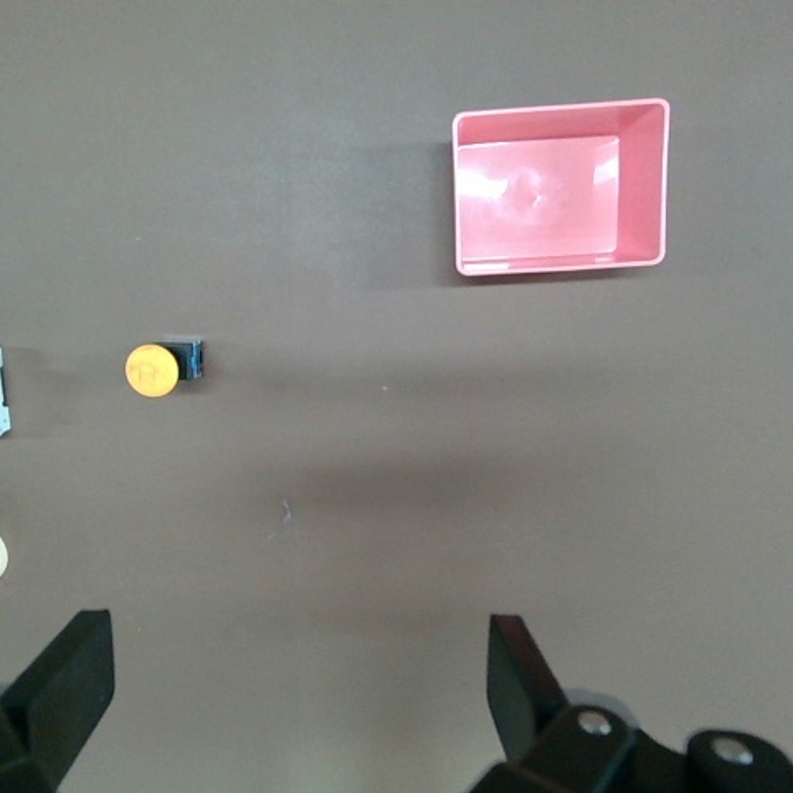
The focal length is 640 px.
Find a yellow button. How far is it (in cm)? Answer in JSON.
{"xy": [152, 370], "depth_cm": 46.7}
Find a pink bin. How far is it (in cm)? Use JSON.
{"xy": [560, 182], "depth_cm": 50.0}
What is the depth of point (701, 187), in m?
0.497
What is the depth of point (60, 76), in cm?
50.0
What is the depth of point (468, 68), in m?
0.487
